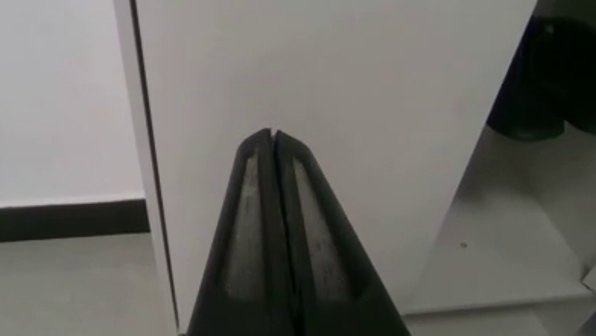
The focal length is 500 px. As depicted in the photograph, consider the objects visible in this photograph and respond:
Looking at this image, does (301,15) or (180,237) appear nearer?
(301,15)

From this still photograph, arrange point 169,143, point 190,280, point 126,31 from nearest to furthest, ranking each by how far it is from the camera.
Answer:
point 126,31 → point 169,143 → point 190,280

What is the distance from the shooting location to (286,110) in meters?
0.351

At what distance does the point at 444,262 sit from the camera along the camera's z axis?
2.194ft

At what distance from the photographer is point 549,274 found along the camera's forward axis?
2.218 ft

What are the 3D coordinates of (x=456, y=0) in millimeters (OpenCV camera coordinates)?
(98, -105, 324)

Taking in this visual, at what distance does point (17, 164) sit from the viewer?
687mm

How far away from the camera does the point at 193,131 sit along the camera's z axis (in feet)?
1.126

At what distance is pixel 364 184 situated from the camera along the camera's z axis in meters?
0.424

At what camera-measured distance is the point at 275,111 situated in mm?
350

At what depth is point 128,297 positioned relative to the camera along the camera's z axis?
0.731m

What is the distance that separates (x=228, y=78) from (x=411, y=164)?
0.580ft

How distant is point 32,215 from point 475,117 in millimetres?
668

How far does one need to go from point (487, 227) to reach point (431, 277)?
0.128m

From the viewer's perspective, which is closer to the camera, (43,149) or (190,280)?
(190,280)

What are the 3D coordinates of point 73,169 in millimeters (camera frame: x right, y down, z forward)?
(-341, 2, 715)

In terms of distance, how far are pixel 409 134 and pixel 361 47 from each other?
0.094m

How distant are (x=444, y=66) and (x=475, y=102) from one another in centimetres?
4.7

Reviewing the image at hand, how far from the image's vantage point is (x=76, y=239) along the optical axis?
2.592ft

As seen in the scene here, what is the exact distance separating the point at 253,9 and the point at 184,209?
173mm

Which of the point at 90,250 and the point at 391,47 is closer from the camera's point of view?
the point at 391,47

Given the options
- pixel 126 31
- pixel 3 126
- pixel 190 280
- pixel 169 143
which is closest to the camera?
pixel 126 31

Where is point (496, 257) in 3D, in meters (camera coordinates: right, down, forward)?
(0.256, 0.118, 0.686)
